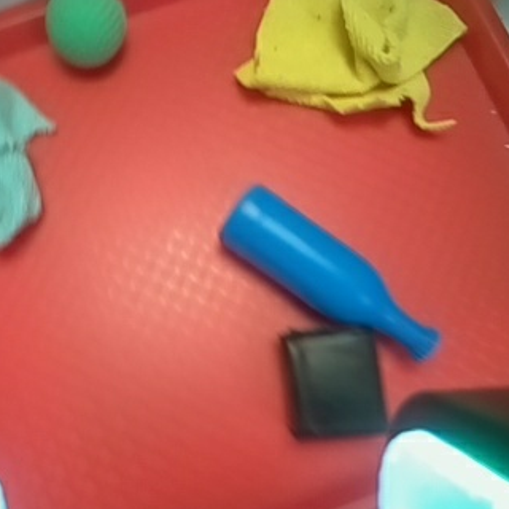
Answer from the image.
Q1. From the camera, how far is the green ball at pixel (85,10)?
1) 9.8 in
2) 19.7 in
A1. 1

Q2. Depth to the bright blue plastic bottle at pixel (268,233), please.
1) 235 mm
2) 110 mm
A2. 1

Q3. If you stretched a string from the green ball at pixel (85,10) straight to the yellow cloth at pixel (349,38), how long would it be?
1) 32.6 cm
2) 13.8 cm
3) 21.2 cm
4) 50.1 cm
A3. 2

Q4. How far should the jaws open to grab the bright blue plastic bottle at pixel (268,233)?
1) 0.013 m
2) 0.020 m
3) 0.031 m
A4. 3

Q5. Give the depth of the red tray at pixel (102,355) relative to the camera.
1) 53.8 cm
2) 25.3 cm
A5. 2

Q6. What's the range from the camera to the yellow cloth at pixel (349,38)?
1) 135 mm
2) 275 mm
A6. 2

